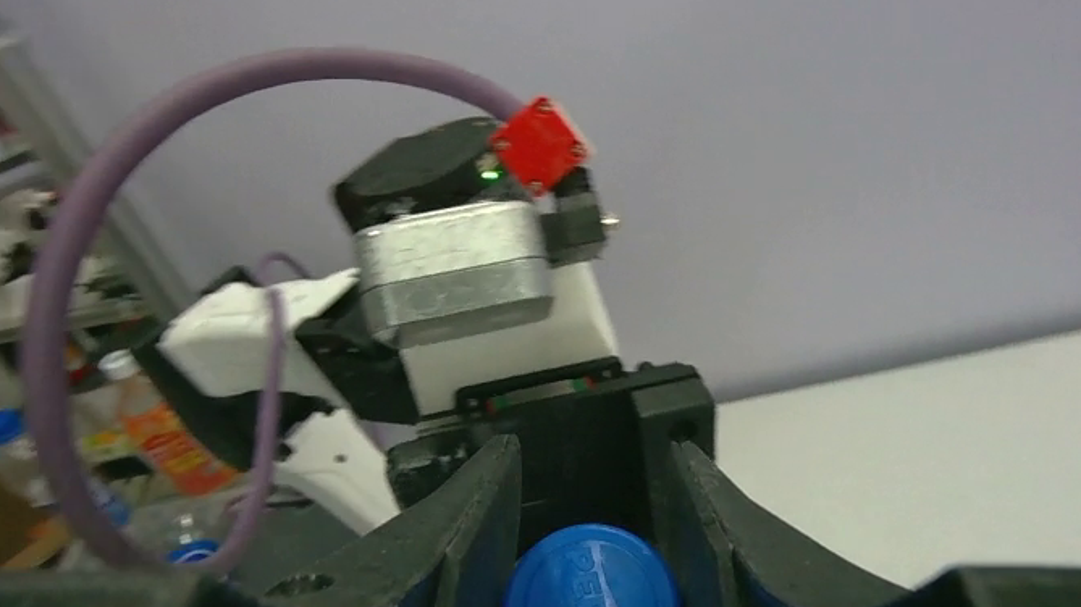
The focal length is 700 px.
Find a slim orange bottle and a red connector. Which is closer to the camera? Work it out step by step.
Slim orange bottle: pixel (152, 426), depth ≈ 81.7 cm
Red connector: pixel (538, 144), depth ≈ 16.2 cm
Comparison: 16.2 < 81.7
Closer: red connector
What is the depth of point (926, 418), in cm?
80.3
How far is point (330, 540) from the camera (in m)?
0.789
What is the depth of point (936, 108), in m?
0.636
